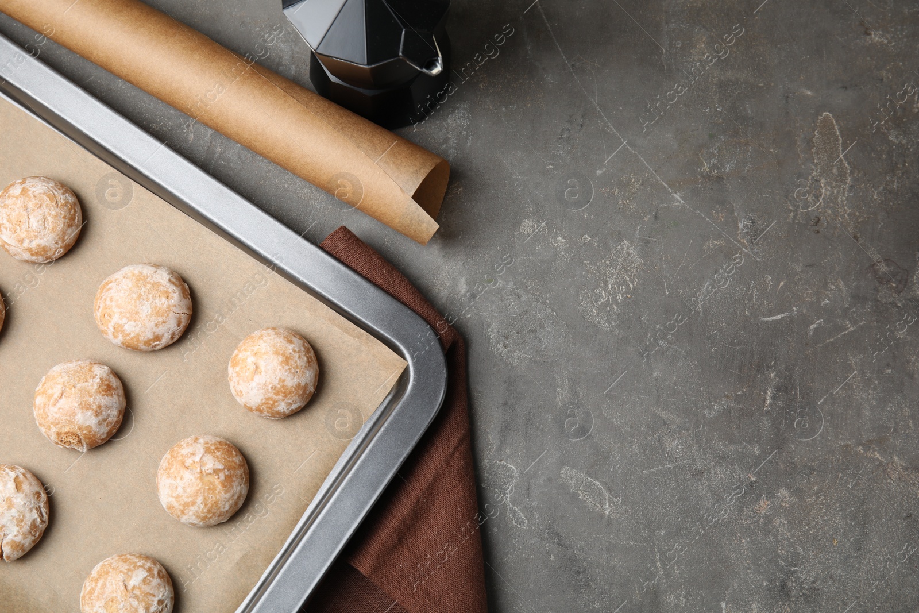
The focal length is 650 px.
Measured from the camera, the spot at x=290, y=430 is 32.6 cm away.
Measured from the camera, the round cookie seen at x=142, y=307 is 31.4 cm away.
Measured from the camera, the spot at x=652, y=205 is 36.4 cm away.
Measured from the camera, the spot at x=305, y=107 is 33.7 cm away.
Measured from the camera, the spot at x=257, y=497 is 32.1 cm away.
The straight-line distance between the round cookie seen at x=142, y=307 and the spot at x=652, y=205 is 27.3 cm.
